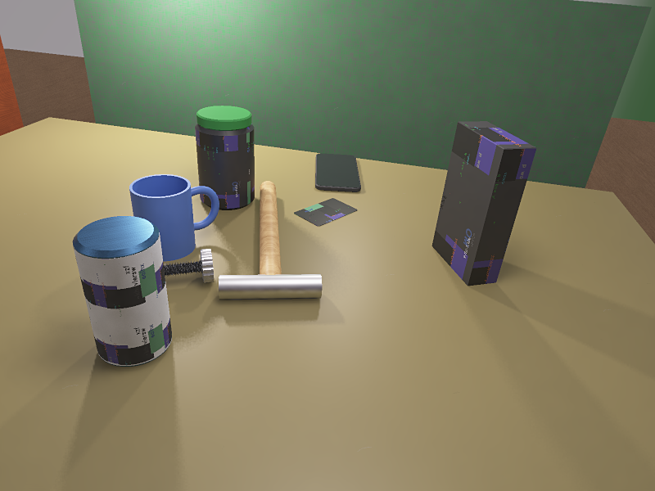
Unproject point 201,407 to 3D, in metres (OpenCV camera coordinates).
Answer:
(-0.104, 0.134, 0.398)

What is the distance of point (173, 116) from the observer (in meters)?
1.145

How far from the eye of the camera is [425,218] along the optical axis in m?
0.730

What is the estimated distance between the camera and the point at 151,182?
0.591 metres

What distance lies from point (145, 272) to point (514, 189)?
384 millimetres

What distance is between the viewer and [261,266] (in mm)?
549

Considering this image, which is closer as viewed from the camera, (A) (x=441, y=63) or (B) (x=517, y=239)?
(B) (x=517, y=239)

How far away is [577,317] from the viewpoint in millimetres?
541

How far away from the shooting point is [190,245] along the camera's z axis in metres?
0.595

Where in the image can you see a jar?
[226,155]

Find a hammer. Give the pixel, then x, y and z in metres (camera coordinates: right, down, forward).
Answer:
(269, 263), at (-0.065, 0.021, 0.545)

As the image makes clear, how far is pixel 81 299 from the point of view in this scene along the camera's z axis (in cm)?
50.7

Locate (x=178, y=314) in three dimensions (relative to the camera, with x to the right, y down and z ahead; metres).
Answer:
(-0.155, 0.072, 0.497)

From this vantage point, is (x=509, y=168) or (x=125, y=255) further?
(x=509, y=168)

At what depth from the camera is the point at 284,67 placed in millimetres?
1039

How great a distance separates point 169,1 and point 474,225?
0.845m

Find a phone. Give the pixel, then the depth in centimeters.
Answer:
(336, 173), 84.0 centimeters

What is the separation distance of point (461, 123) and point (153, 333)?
1.330ft

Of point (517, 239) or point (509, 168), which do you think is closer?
point (509, 168)

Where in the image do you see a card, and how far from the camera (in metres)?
(325, 212), 0.722 metres

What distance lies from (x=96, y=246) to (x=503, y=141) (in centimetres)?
40.9
